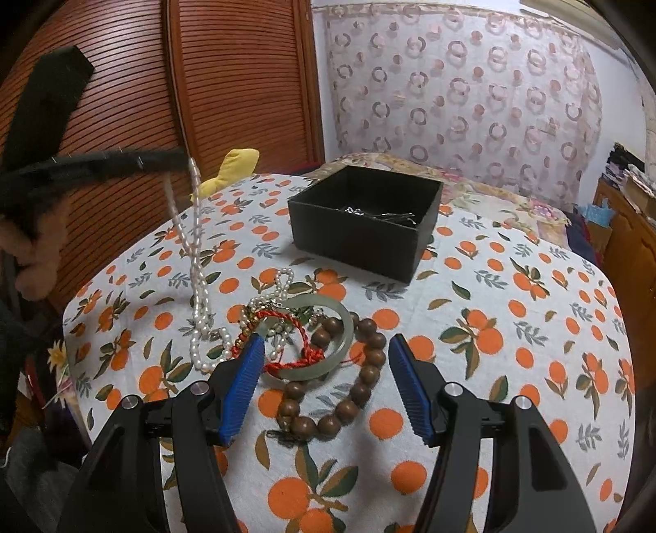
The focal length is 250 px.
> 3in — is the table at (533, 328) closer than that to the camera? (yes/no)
no
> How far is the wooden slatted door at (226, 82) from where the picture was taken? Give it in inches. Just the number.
27.7
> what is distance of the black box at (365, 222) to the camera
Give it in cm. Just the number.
20.0
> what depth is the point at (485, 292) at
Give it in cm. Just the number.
20.1
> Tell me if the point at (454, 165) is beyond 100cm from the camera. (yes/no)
yes
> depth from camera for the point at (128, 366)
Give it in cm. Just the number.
16.3
